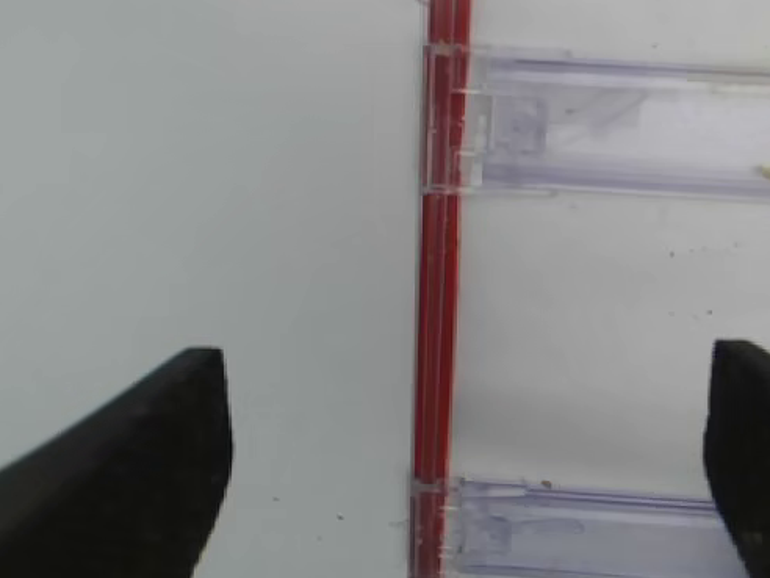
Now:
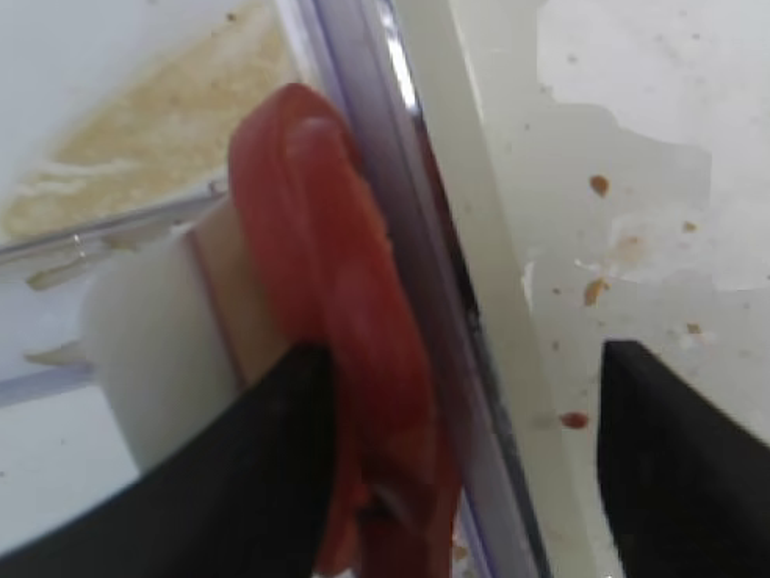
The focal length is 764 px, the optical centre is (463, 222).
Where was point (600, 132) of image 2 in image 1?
out of view
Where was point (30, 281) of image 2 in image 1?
out of view
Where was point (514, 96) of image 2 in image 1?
out of view
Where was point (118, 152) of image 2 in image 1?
out of view
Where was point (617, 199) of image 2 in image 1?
out of view
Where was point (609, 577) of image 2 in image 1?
out of view
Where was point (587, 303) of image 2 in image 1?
out of view
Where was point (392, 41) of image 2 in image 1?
out of view
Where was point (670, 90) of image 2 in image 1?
out of view
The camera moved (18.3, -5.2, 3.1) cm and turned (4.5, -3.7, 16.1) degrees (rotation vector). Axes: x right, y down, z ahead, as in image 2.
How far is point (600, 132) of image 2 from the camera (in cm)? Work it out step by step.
In image 1: out of view, so can't triangulate
Depth ≈ 15.4 cm
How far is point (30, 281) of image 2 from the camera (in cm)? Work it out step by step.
In image 1: out of view, so can't triangulate
Depth ≈ 16.6 cm
